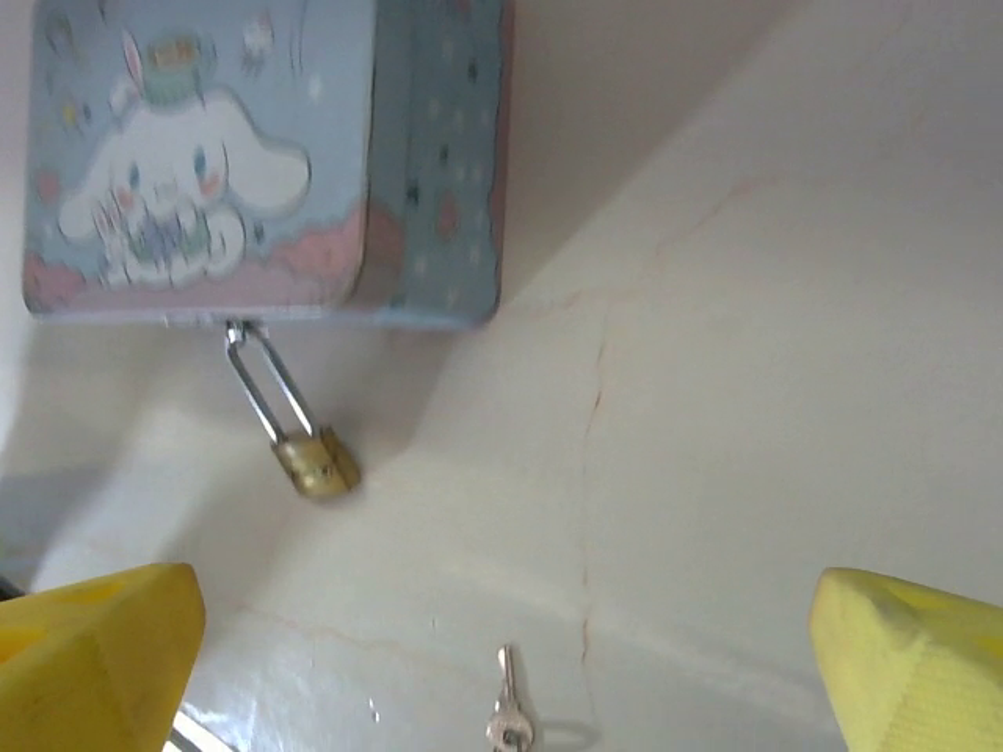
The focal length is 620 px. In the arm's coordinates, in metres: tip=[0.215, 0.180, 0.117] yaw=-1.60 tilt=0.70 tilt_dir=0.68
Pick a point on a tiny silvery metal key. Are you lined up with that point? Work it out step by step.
Tiny silvery metal key: at (510, 727)
Spot straight below the gripper: (669, 503)
Gap right in the image ≈ -0.055 m
Gap up in the image ≈ -0.081 m
Image right, in the arm's axes = (cos(yaw), sin(yaw)) = (cos(-1.60), sin(-1.60)) = (-0.029, -1.000)
Image up, in the arm's axes = (-sin(yaw), cos(yaw)) = (1.000, -0.029)
Move = gap right × image right + gap up × image up = -0.055 × (-0.029, -1.000) + (-0.081) × (1.000, -0.029) = (-0.079, 0.057) m
Goal = tip + move = (0.215, 0.180) + (-0.079, 0.057) = (0.136, 0.237) m
Distance to move = √((-0.079)² + 0.057²) = 0.097 m
Lined up (within 0.02 m)? 0.097 ≥ 0.02, so no
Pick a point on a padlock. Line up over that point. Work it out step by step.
Padlock: at (322, 469)
Spot straight below the gripper: (669, 503)
Gap right in the image ≈ -0.127 m
Gap up in the image ≈ 0.004 m
Image right, in the arm's axes = (cos(yaw), sin(yaw)) = (cos(-1.60), sin(-1.60)) = (-0.029, -1.000)
Image up, in the arm's axes = (-sin(yaw), cos(yaw)) = (1.000, -0.029)
Move = gap right × image right + gap up × image up = -0.127 × (-0.029, -1.000) + 0.004 × (1.000, -0.029) = (0.008, 0.127) m
Goal = tip + move = (0.215, 0.180) + (0.008, 0.127) = (0.223, 0.307) m
Distance to move = √(0.008² + 0.127²) = 0.127 m
Lined up to begin with (within 0.02 m)? 0.127 ≥ 0.02, so no
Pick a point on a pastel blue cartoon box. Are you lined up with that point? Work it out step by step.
Pastel blue cartoon box: at (242, 157)
Spot straight below the gripper: (669, 503)
Gap right in the image ≈ -0.102 m
Gap up in the image ≈ 0.099 m
Image right, in the arm's axes = (cos(yaw), sin(yaw)) = (cos(-1.60), sin(-1.60)) = (-0.029, -1.000)
Image up, in the arm's axes = (-sin(yaw), cos(yaw)) = (1.000, -0.029)
Move = gap right × image right + gap up × image up = -0.102 × (-0.029, -1.000) + 0.099 × (1.000, -0.029) = (0.102, 0.099) m
Goal = tip + move = (0.215, 0.180) + (0.102, 0.099) = (0.317, 0.279) m
Distance to move = √(0.102² + 0.099²) = 0.142 m
Lined up (within 0.02 m)? 0.142 ≥ 0.02, so no
